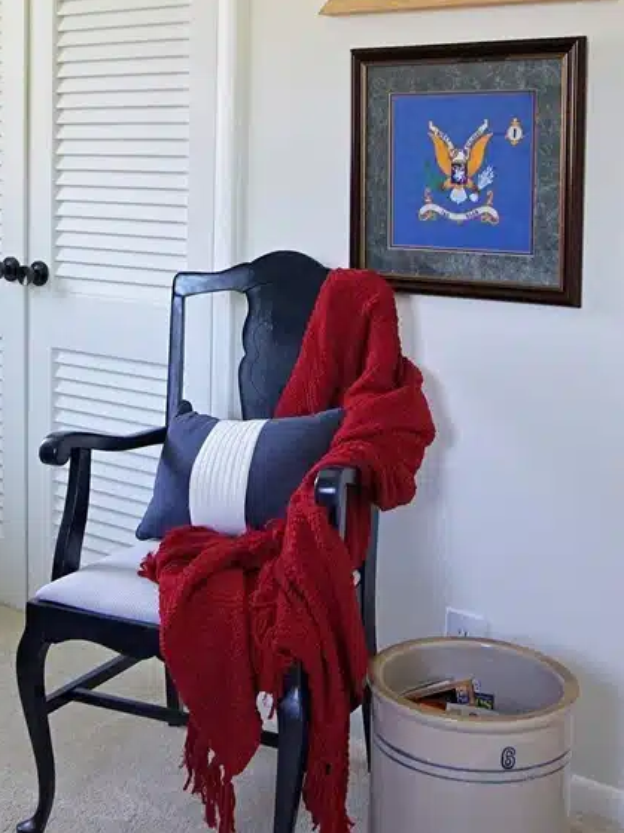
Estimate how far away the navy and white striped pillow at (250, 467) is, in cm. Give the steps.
Edges: (137, 538), (340, 412)
True size ~ 42.8 cm
Apparent size = sqrt((340 - 137)**2 + (538 - 412)**2) = 239 px
Focal length ~ 1320 px
Distance = focal length * true size / apparent size = 1320 * 42.8 / 239 = 236.4 cm
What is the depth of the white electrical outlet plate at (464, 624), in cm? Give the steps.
Edges: (444, 620), (488, 626)
True size ~ 8.5 cm
Apparent size = sqrt((488 - 444)**2 + (626 - 620)**2) = 44 px
Distance = focal length * true size / apparent size = 1320 * 8.5 / 44 = 255.0 cm
